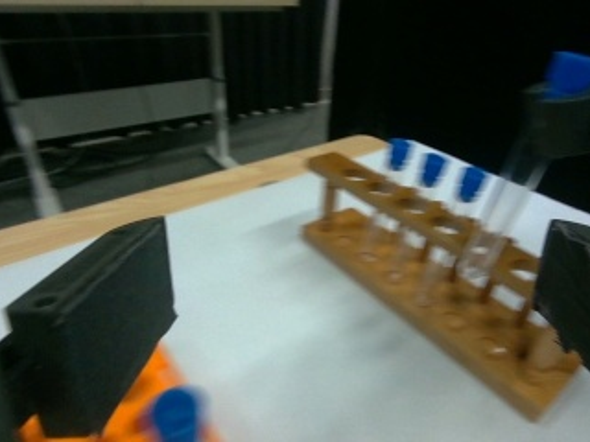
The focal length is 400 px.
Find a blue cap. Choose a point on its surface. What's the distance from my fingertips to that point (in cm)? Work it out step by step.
Where the fingertips would meet: pixel (349, 248), depth: about 11.4 cm
Blue cap: pixel (574, 69), depth: about 15.3 cm
Forward = object depth - fingertip depth = 15.3 - 11.4 = 3.9 cm
Right of the fingertips: about 9.0 cm
Down from the fingertips: about -6.7 cm
Total distance = sqrt(forward^2 + right^2 + down^2) = sqrt(3.9^2 + 9.0^2 + (-6.7)^2) = 11.9 cm
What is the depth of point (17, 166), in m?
1.77
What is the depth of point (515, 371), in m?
0.26
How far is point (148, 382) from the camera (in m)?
0.20
